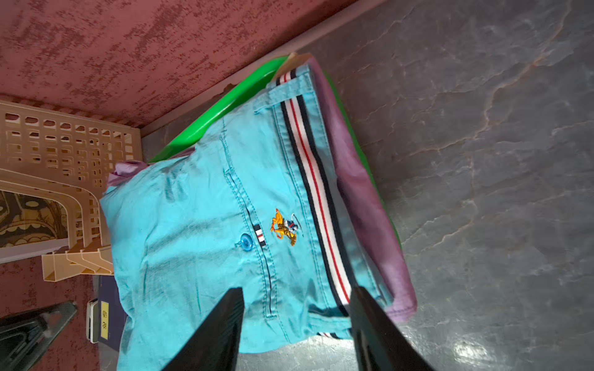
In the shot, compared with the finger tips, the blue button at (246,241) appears higher.
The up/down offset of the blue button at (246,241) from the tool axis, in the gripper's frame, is 0.05m down.
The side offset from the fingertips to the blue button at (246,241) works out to 0.05m left.
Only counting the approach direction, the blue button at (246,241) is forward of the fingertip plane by 0.10m.
